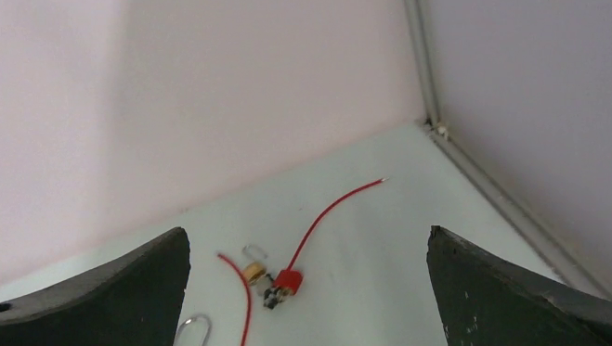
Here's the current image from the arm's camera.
Q: What's the z-distance of the spot at pixel (561, 196) from the camera in m?
A: 0.474 m
Q: What's the z-distance of the spot at pixel (124, 12) from the camera in m?
A: 0.643 m
Q: What's the z-distance of the spot at pixel (172, 9) from the camera in m?
A: 0.651 m
Q: What's the z-distance of the spot at pixel (196, 326) from the camera in m?
A: 0.563 m
